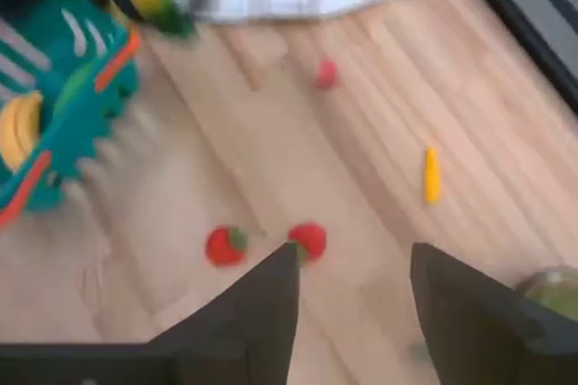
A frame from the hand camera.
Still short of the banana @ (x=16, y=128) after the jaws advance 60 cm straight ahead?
No
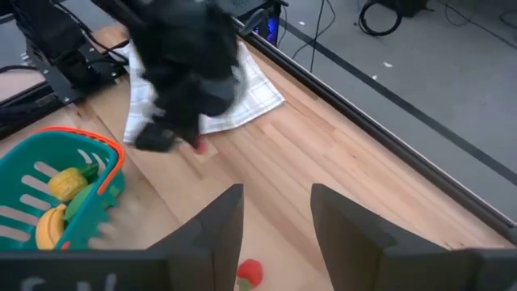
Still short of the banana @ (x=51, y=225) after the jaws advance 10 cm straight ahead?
Yes
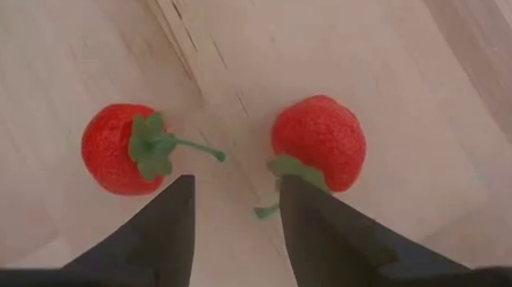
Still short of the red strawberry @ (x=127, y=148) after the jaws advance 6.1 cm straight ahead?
No
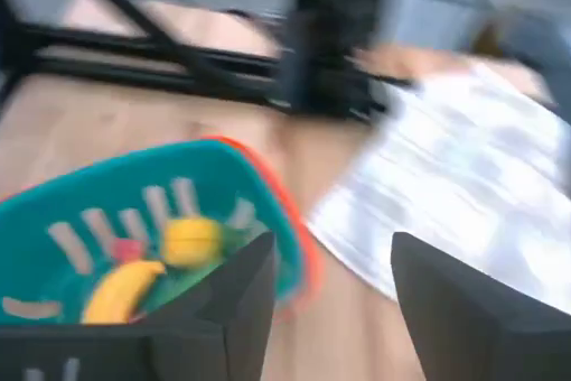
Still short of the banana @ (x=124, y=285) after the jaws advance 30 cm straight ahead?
No
